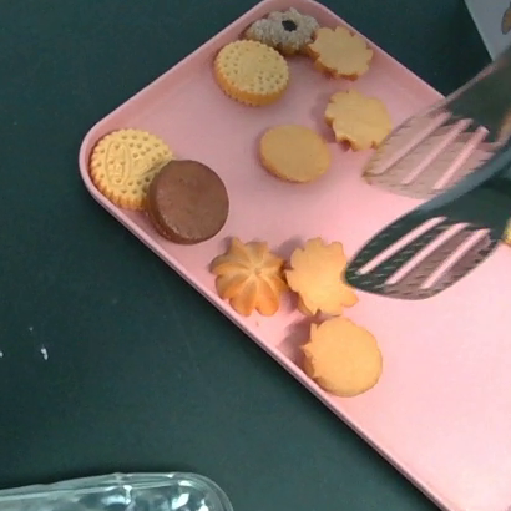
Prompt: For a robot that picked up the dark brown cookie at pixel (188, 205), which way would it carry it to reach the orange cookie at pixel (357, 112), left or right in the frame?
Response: Right.

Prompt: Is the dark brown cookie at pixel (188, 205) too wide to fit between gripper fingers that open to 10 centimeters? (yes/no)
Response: No.

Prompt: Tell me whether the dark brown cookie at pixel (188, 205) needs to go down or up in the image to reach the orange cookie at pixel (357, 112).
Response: Up.

